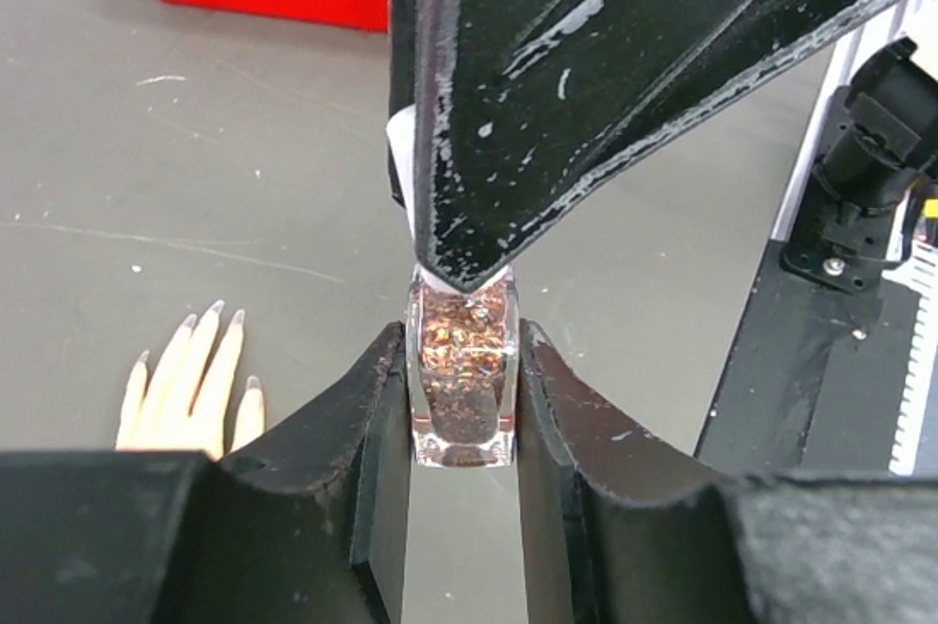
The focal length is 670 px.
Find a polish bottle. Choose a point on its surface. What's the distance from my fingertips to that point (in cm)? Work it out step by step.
Where the fingertips would meet: pixel (464, 339), depth: about 14.9 cm
Polish bottle: pixel (464, 398), depth: about 12.0 cm
Ahead = object depth - fingertip depth = 12.0 - 14.9 = -2.9 cm
Right of the fingertips: about 0.0 cm
Down from the fingertips: about 0.7 cm
Straight-line distance = sqrt(ahead^2 + right^2 + down^2) = sqrt((-2.9)^2 + 0.0^2 + 0.7^2) = 3.0 cm
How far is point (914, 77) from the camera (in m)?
0.40
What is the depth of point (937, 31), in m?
0.38
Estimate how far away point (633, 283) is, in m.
0.49
